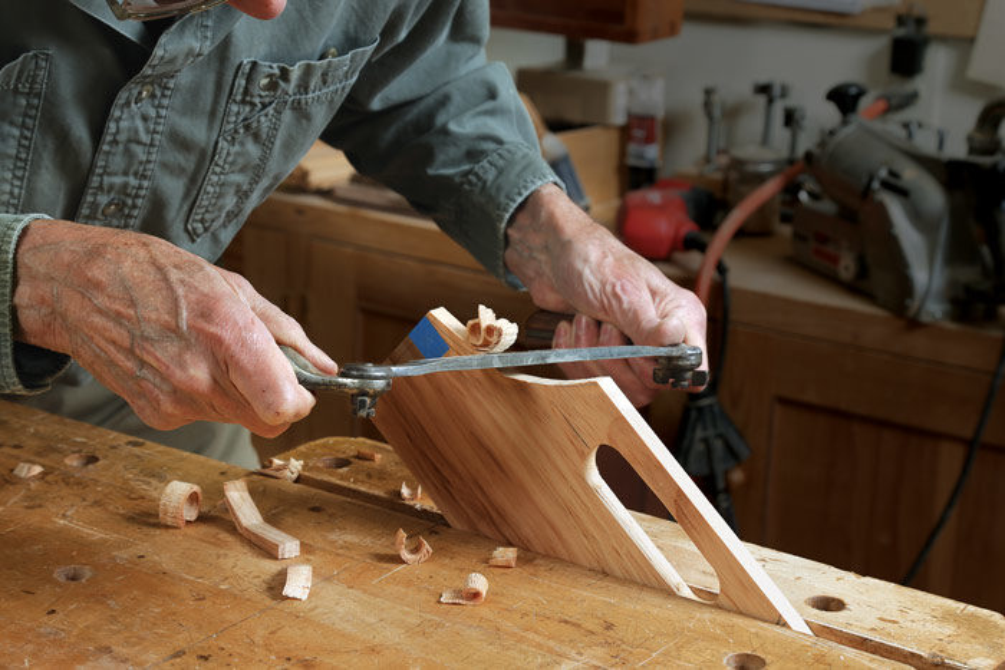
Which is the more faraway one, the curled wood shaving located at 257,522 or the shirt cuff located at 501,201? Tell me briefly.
The shirt cuff, I'd say.
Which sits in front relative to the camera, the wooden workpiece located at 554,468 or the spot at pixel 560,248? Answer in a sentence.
The wooden workpiece located at 554,468 is closer to the camera.
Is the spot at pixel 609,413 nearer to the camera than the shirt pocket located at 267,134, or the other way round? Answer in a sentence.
The closer one is the spot at pixel 609,413.
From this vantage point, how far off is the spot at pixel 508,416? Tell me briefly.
Somewhere near 42 inches.
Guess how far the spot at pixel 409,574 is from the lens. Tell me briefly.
Maybe 41 inches.
